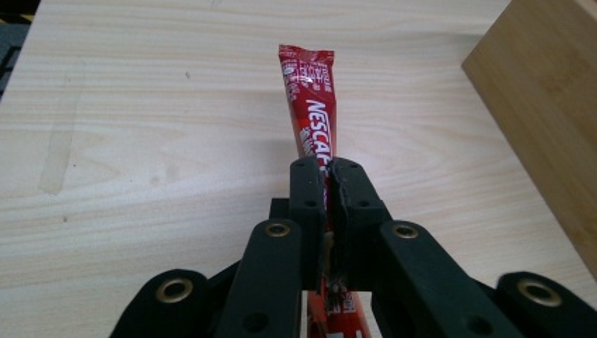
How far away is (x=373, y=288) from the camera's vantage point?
0.077 metres

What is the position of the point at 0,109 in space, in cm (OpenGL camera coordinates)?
(-15.0, 3.0, -15.3)

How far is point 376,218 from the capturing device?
2.96 inches

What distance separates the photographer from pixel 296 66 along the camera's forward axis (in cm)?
12.3

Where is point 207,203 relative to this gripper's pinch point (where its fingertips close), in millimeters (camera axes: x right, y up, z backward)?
(-53, -9, -32)

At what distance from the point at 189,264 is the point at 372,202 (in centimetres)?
9.0

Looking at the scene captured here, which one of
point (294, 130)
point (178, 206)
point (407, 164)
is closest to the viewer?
point (294, 130)

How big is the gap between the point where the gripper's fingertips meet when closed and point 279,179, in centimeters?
5.0

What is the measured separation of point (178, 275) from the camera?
58 mm

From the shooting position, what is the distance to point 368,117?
0.193 m

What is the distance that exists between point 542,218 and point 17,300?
0.836 feet

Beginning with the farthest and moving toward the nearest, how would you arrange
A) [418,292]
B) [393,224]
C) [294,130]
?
[294,130], [393,224], [418,292]

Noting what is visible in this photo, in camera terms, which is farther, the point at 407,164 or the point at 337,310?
the point at 407,164

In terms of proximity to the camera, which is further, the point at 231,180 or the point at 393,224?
the point at 231,180

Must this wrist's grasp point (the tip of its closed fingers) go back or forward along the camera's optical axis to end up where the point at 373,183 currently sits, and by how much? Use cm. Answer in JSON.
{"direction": "forward", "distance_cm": 5.4}

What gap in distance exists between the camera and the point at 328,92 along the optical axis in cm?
11.8

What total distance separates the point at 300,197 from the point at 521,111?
185 mm

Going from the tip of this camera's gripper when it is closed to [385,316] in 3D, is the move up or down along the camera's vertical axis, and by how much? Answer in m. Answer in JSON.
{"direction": "down", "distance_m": 0.026}

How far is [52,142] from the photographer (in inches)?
5.83

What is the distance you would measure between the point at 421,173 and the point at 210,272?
0.126 meters

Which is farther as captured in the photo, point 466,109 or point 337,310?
point 466,109

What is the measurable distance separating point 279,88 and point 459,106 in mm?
127

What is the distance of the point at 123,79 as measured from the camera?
6.91 inches

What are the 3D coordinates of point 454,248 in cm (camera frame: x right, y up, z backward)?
(8.0, -4.1, -15.6)

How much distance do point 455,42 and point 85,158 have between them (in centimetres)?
27.8

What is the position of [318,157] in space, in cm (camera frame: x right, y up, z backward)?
(0.7, 0.4, -10.0)

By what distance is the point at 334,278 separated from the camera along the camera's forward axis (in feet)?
0.277
